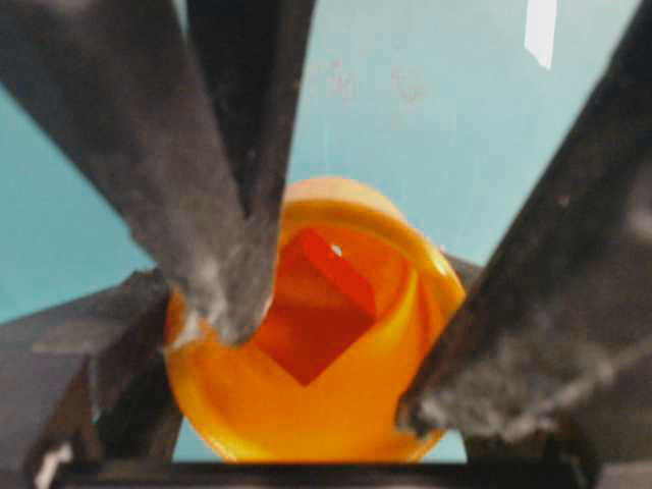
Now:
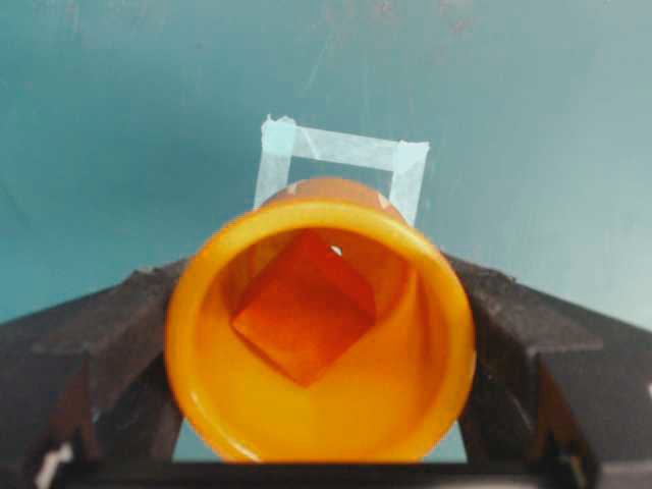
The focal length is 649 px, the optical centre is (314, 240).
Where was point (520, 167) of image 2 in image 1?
[476, 222]
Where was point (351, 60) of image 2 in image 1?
[312, 128]
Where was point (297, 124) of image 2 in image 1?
hidden
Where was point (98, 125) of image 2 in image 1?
[73, 194]
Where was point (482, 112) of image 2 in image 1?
[436, 172]
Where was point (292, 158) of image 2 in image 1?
hidden
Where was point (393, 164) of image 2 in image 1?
hidden
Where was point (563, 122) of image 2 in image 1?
[514, 179]
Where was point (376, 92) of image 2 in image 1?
[336, 156]
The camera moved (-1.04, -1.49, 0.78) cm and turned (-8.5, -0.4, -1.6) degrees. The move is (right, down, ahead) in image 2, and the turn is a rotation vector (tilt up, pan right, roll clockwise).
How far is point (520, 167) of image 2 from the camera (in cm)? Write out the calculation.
Match in image 1: (476, 222)
Lens distortion: small
With the camera's turn undone = (476, 222) rotated by (8.5, 0.4, 1.6) degrees = (485, 129)
Parallax in y = 129 - 167 = -38 px
Pixels from centre = 129 - 240 = -111 px
Depth = (focal length * move down - pixels from centre * move ahead) / parallax = (649 * (-1.49) - (-111) * 0.78) / (-38) = (-967.01 - (-86.58)) / (-38) = -880.43 / (-38) = 23.2 cm
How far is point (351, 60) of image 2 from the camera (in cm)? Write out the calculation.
Match in image 1: (312, 128)
Lens distortion: small
With the camera's turn undone = (312, 128) rotated by (8.5, 0.4, 1.6) degrees = (321, 26)
Parallax in y = 26 - 60 = -34 px
Pixels from centre = 26 - 240 = -214 px
Depth = (focal length * move down - pixels from centre * move ahead) / parallax = (649 * (-1.49) - (-214) * 0.78) / (-34) = (-967.01 - (-166.92)) / (-34) = -800.09 / (-34) = 23.5 cm
